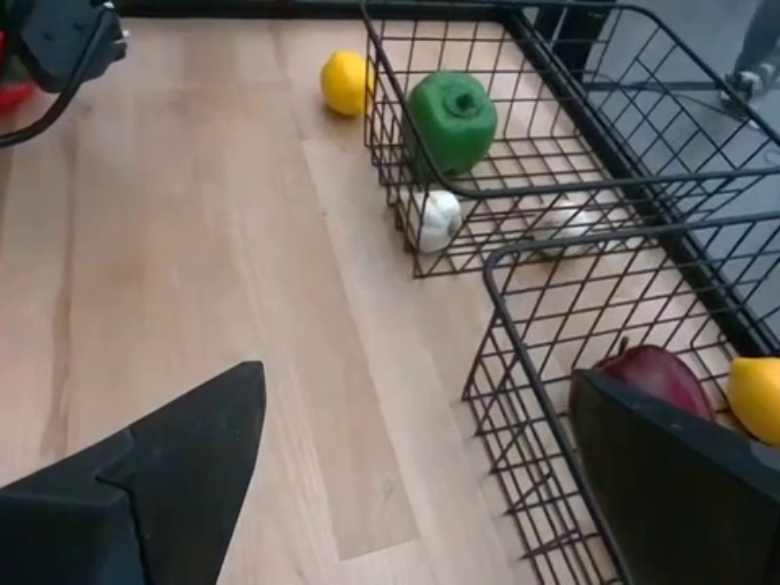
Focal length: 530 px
### Should the green pepper go left or right, in this view, to end up in line with the gripper?
left

### Name the horizontal direction in the image that the whitish bulb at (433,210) should be moved to align with the gripper.
left

### Hey, in this wrist-cam shot, is the green pepper down or up from the whitish bulb?
up

